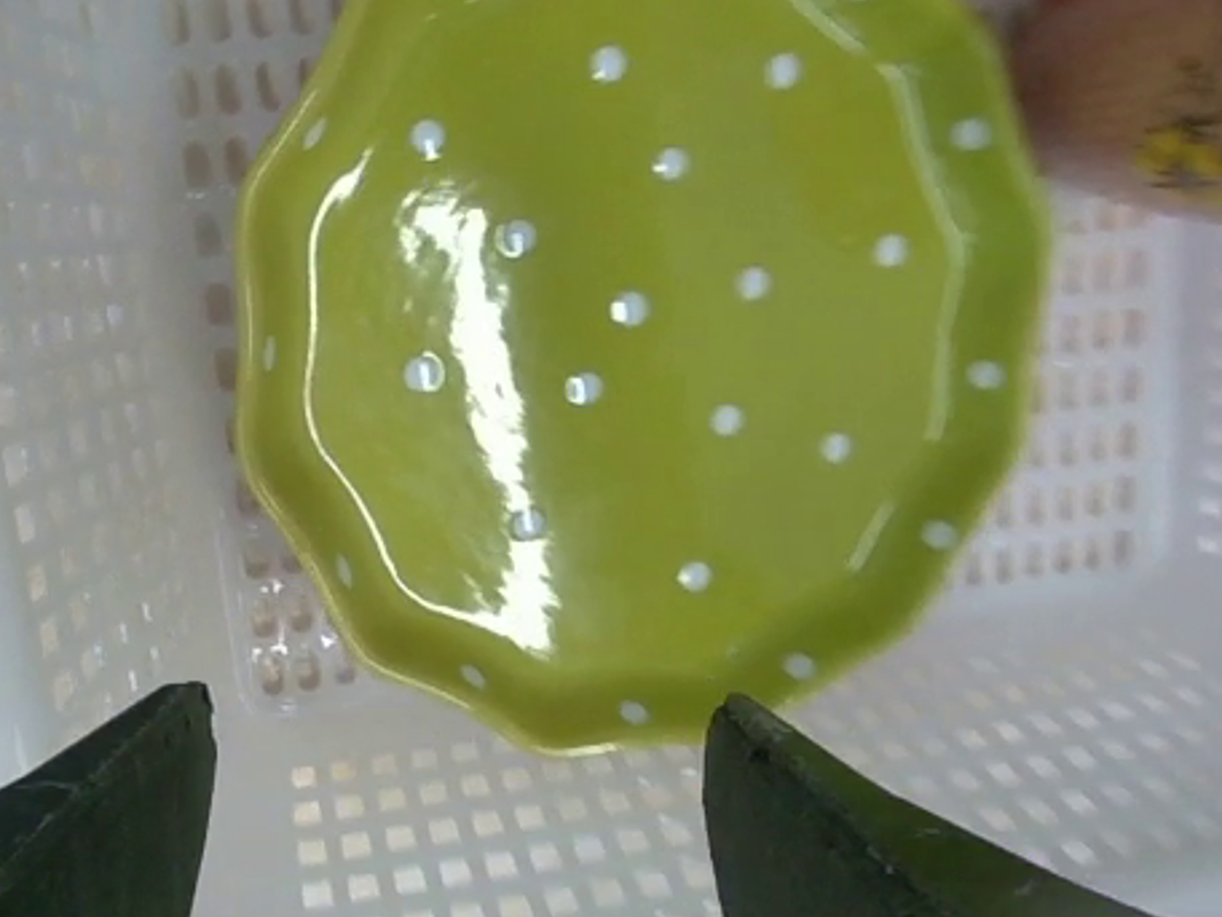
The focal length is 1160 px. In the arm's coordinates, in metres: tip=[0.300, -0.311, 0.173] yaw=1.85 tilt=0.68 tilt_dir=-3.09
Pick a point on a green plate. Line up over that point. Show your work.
Green plate: at (644, 237)
Where the gripper would land: (359, 561)
Offset right in the picture ≈ 0.067 m
Offset up in the picture ≈ 0.070 m
Picture right, in the arm's axes = (cos(yaw), sin(yaw)) = (cos(1.85), sin(1.85)) = (-0.276, 0.961)
Picture up, in the arm's axes = (-sin(yaw), cos(yaw)) = (-0.961, -0.276)
Move = offset right * picture right + offset up * picture up = 0.067 * (-0.276, 0.961) + 0.070 * (-0.961, -0.276) = (-0.086, 0.045) m
Target = tip + move = (0.300, -0.311) + (-0.086, 0.045) = (0.214, -0.266) m
Distance to move = sqrt((-0.086)^2 + 0.045^2) = 0.097 m
Lined up before moving (within 0.02 m)? 0.097 >= 0.02, so no
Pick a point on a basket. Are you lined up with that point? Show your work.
Basket: at (1220, 693)
Where the gripper would land: (359, 561)
Offset right in the picture ≈ 0.229 m
Offset up in the picture ≈ -0.045 m
Picture right, in the arm's axes = (cos(yaw), sin(yaw)) = (cos(1.85), sin(1.85)) = (-0.276, 0.961)
Picture up, in the arm's axes = (-sin(yaw), cos(yaw)) = (-0.961, -0.276)
Move = offset right * picture right + offset up * picture up = 0.229 * (-0.276, 0.961) + (-0.045) * (-0.961, -0.276) = (-0.020, 0.232) m
Target = tip + move = (0.300, -0.311) + (-0.020, 0.232) = (0.280, -0.079) m
Distance to move = sqrt((-0.020)^2 + 0.232^2) = 0.233 m
Lined up (within 0.02 m)? 0.233 >= 0.02, so no
